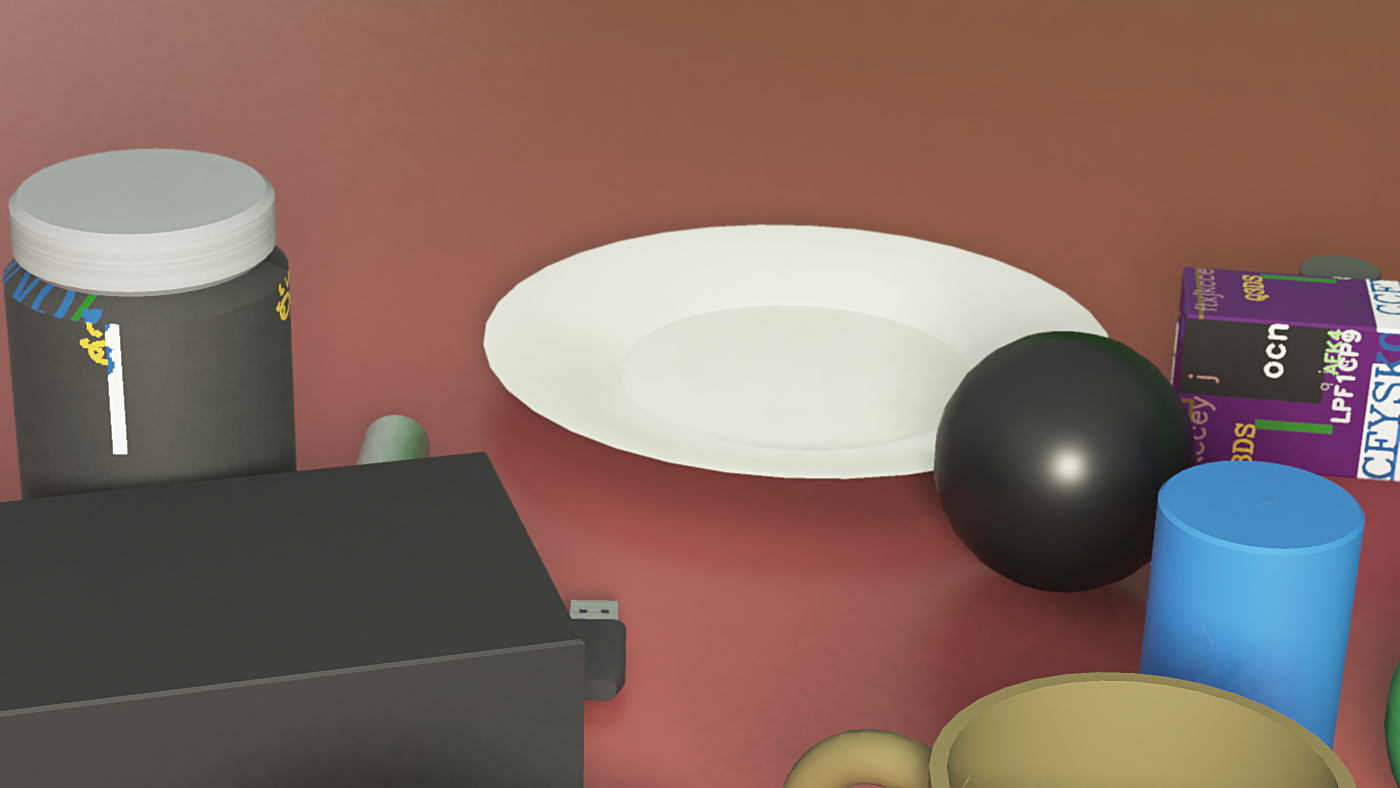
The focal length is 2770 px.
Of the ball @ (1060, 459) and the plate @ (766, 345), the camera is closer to the ball.
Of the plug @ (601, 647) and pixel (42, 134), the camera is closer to the plug @ (601, 647).
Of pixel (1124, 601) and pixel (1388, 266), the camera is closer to pixel (1124, 601).
